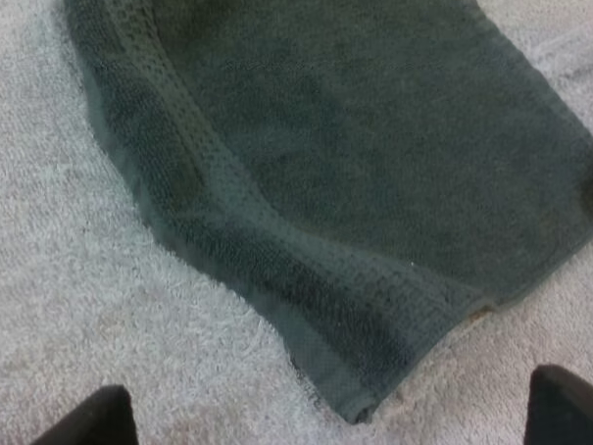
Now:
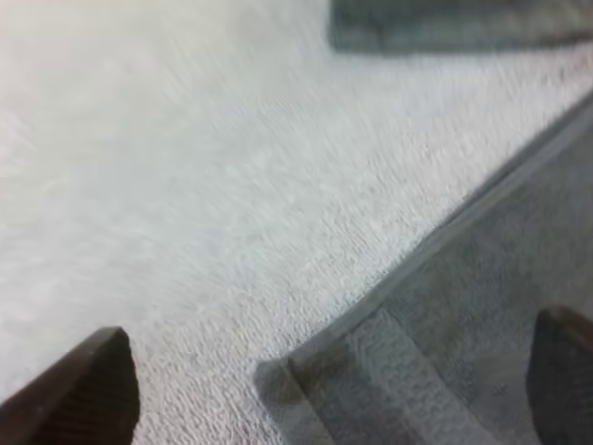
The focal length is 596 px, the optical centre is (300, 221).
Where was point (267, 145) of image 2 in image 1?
out of view
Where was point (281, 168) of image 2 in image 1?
out of view
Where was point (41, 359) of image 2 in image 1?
out of view
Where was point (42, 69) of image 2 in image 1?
out of view
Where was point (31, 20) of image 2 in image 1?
out of view
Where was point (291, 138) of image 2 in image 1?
out of view
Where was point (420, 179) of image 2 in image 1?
out of view
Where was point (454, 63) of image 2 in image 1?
out of view
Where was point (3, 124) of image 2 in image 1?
out of view
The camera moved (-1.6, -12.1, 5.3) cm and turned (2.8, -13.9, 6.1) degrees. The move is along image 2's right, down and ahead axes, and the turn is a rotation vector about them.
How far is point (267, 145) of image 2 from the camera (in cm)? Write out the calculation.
Same point in image 1: out of view, so can't triangulate
Depth ≈ 31.1 cm
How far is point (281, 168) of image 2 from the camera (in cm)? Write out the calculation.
Same point in image 1: out of view, so can't triangulate
Depth ≈ 30.7 cm
